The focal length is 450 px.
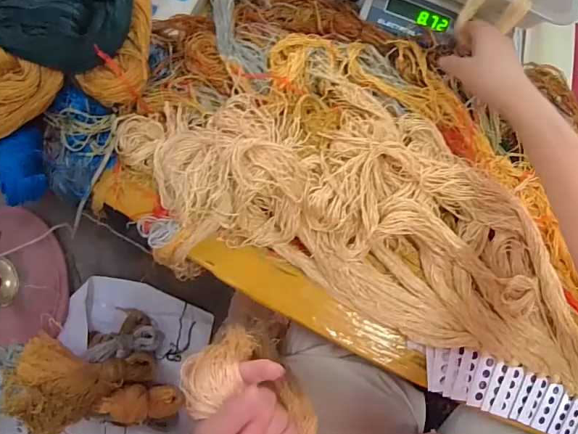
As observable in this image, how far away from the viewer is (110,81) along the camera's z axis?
380 millimetres

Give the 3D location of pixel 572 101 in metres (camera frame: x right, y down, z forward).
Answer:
(0.360, -0.145, 0.480)

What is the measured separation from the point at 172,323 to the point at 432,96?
76.9cm

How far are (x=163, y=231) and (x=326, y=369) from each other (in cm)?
25.4

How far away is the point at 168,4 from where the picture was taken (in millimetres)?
464

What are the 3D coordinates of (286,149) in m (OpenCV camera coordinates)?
(-0.003, -0.062, 0.413)

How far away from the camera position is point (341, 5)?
0.490m

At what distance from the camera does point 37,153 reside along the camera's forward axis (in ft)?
1.411

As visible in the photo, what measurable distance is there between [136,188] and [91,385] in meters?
0.621

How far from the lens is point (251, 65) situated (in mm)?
463

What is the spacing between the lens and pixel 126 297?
3.244 ft

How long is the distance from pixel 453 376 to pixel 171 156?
37.2cm

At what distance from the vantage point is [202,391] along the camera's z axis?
30.2 cm

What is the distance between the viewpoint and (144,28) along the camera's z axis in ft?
1.267

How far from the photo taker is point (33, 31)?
32.1 cm

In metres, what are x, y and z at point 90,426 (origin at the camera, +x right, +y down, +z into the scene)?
(-0.498, 0.510, 0.939)
